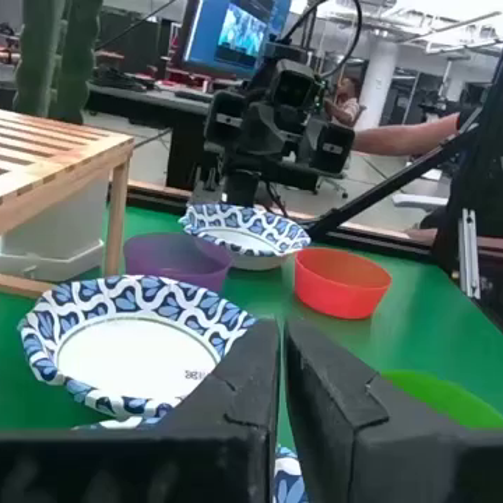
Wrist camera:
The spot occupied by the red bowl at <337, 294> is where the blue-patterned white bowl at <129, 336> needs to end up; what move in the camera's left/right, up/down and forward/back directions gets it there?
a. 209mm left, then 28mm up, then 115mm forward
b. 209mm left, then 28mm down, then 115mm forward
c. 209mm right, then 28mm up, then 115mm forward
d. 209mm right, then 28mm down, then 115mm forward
c.
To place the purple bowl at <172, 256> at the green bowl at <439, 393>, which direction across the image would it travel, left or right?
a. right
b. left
a.
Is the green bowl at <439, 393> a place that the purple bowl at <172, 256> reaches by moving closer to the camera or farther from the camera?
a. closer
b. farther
a.
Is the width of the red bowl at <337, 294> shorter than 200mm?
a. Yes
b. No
a.
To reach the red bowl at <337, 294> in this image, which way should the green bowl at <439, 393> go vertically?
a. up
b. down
a.
